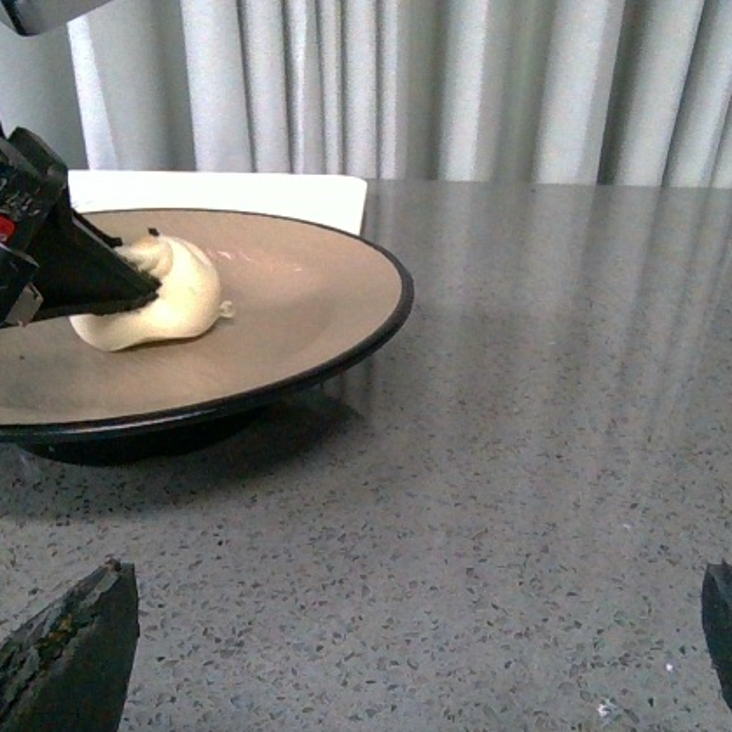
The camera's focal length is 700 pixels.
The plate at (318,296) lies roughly 22.0 cm from the fingertips.
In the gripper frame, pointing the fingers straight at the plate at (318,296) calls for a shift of 2.2 cm to the left and 3.3 cm down.
